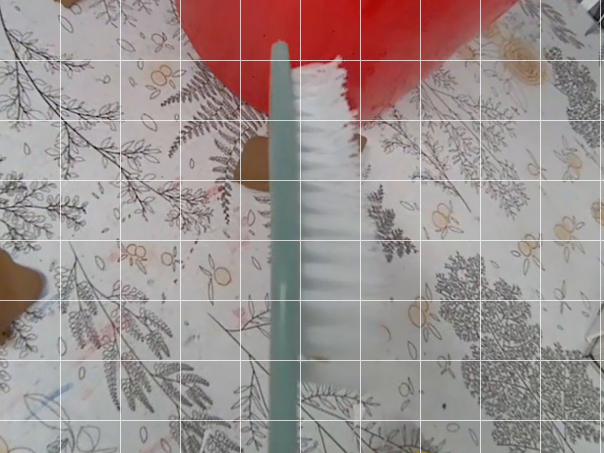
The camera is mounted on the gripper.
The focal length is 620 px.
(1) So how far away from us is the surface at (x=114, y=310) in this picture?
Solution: 27.8 centimeters
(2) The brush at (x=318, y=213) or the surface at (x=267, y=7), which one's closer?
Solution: The brush at (x=318, y=213)
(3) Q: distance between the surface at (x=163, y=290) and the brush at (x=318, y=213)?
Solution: 18.7 centimeters
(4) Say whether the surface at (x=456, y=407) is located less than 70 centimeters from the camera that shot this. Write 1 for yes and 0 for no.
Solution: 1
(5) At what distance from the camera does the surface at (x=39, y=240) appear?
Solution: 27.4 centimeters
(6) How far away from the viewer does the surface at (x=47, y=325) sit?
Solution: 26.4 centimeters
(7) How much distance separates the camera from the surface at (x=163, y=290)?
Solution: 29.0 centimeters
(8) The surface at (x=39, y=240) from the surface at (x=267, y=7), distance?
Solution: 14.2 centimeters
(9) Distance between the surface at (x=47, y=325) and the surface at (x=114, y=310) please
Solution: 2.8 centimeters
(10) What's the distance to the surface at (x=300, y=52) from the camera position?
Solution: 29.5 centimeters
